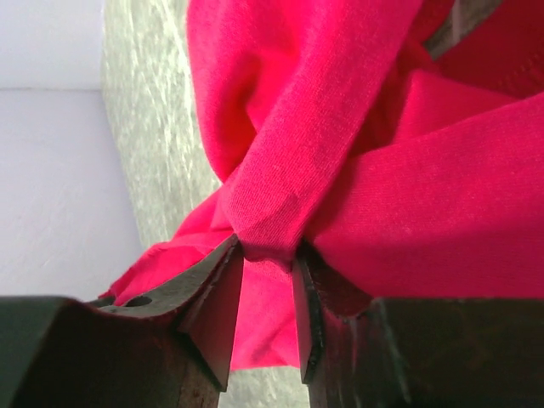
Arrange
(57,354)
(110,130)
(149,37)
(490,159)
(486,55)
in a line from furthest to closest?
(110,130)
(149,37)
(486,55)
(490,159)
(57,354)

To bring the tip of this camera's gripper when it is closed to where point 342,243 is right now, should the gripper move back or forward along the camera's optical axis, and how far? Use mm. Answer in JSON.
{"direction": "back", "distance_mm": 45}

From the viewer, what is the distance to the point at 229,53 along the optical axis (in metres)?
0.094

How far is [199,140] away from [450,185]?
0.867ft

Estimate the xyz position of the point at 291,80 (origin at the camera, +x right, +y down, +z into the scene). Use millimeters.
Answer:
(3, -33, 91)

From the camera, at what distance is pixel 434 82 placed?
3.25 inches

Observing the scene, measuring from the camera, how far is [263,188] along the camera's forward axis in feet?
0.344

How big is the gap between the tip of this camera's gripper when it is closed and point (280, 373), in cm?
17.4

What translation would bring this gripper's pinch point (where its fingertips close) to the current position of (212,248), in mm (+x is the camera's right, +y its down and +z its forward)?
(-48, 18, 116)

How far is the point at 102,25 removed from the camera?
22.67 inches

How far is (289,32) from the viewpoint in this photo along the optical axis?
89mm

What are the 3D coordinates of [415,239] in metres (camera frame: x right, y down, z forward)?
(0.038, 0.010, 0.092)

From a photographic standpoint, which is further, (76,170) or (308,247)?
(76,170)

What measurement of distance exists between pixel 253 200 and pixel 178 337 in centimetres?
5.6

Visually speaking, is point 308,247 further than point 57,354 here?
Yes

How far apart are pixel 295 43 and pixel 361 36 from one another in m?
0.020

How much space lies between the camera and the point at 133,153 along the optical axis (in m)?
0.576

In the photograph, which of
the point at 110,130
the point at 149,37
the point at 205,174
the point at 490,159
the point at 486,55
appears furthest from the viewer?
the point at 110,130

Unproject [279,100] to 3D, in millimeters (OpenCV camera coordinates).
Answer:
(0, -29, 94)

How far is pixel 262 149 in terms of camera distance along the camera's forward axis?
0.099m

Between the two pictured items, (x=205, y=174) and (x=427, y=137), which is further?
(x=205, y=174)

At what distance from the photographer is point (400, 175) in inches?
3.47

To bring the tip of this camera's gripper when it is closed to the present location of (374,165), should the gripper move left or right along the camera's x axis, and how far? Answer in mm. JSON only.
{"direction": "right", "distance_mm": 31}

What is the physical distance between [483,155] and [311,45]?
0.049 meters

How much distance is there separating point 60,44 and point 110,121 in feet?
0.516

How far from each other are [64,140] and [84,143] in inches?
1.53

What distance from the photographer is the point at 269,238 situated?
4.48 inches
